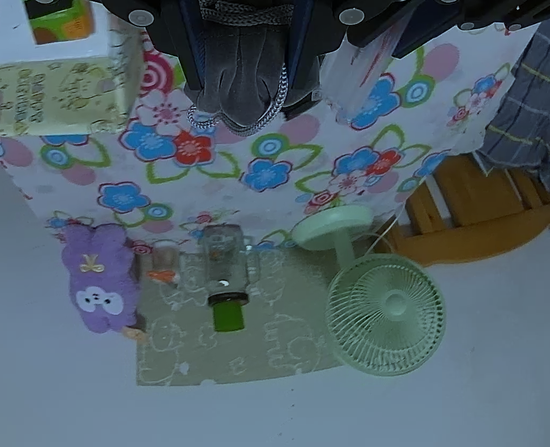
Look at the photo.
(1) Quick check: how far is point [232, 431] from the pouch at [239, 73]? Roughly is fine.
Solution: 65 cm
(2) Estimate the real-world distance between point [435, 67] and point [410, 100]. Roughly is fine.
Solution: 6 cm
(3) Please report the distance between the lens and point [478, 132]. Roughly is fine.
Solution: 68 cm
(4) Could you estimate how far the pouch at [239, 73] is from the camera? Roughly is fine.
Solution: 11 cm
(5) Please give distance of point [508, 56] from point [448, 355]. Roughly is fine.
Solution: 68 cm
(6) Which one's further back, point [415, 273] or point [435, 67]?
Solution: point [415, 273]
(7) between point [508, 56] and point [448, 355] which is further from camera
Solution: point [448, 355]
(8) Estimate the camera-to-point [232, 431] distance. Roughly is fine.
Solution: 55 cm
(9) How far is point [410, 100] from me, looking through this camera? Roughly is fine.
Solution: 38 cm
